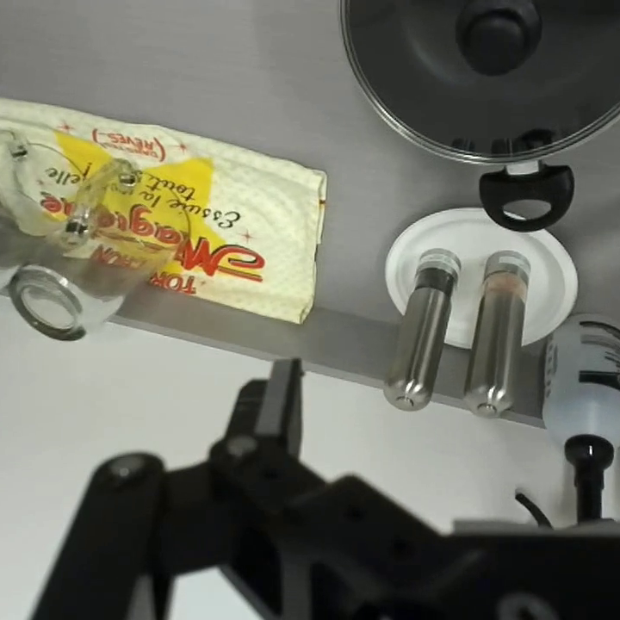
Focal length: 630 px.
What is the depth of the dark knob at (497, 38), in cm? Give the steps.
Real size ≈ 5.7 cm
Edges: (456, 38), (539, 38)
Apparent size = 539 - 456 = 83 px
Distance from the camera = focal length · real size / apparent size = 630 · 5.7 / 83 = 43.3 cm
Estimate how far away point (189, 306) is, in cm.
90.6
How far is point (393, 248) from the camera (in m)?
0.772
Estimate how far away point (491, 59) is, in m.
0.445
